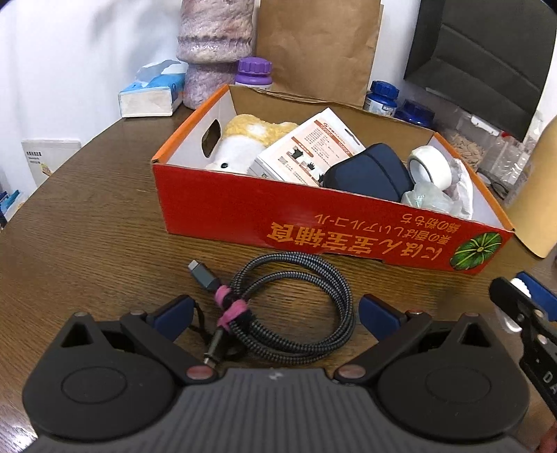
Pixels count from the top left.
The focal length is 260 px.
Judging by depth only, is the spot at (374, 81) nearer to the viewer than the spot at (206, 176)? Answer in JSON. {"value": false}
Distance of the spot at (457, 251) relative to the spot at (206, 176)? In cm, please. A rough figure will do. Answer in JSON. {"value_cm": 22}
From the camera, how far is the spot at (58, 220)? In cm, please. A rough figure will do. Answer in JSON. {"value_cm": 20}
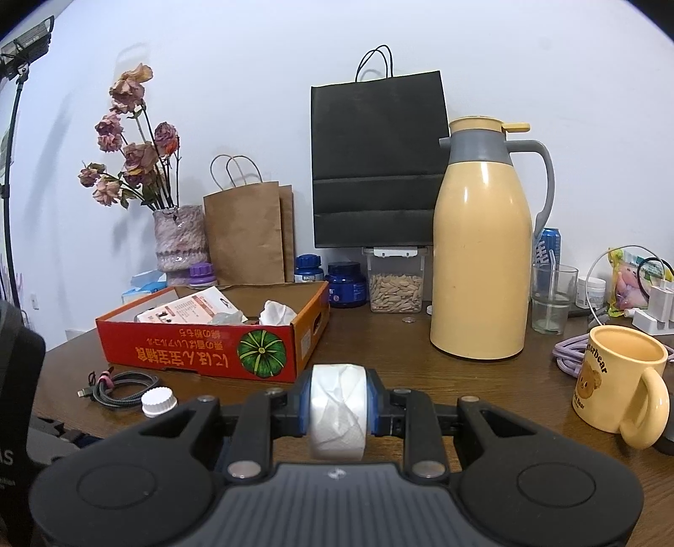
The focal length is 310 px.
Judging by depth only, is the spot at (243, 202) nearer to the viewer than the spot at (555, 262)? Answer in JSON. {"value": false}
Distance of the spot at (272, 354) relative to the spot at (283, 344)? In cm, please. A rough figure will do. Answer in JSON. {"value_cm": 2}
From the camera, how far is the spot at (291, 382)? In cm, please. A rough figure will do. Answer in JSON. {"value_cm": 35}
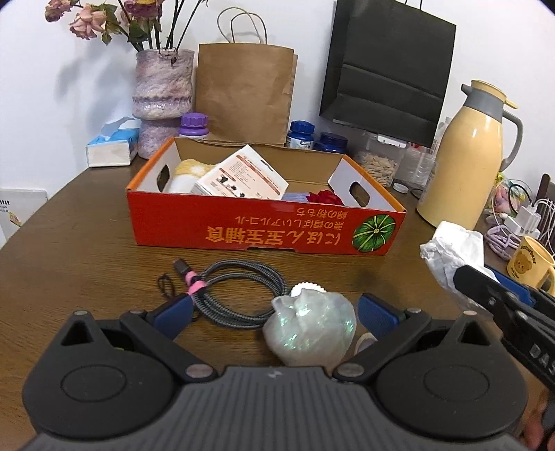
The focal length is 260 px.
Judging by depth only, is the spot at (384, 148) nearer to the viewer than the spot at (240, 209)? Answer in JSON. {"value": false}
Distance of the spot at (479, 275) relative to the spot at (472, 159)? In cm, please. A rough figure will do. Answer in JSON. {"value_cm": 35}
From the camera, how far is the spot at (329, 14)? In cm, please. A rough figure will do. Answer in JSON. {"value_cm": 44}
